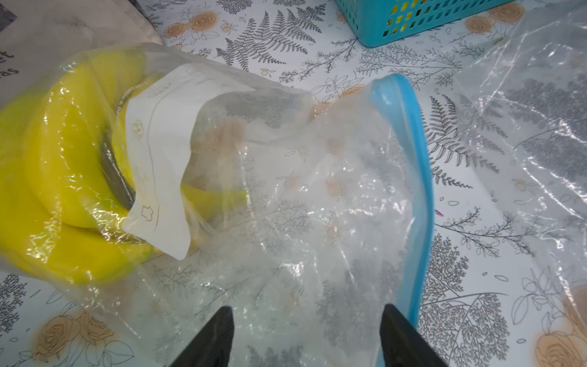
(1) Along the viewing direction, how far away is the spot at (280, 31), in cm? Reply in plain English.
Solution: The spot at (280, 31) is at a depth of 30.0cm.
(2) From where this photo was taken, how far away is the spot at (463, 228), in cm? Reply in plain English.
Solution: The spot at (463, 228) appears at a camera distance of 17.9cm.
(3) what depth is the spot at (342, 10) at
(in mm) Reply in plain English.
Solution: The spot at (342, 10) lies at roughly 284mm from the camera.
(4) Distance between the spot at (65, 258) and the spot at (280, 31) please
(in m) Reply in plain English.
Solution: In the real scene, the spot at (65, 258) and the spot at (280, 31) are separated by 0.301m, point to point.
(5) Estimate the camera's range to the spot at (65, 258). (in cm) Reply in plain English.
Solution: The depth of the spot at (65, 258) is 15.5cm.
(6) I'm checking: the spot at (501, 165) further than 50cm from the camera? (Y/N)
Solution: N
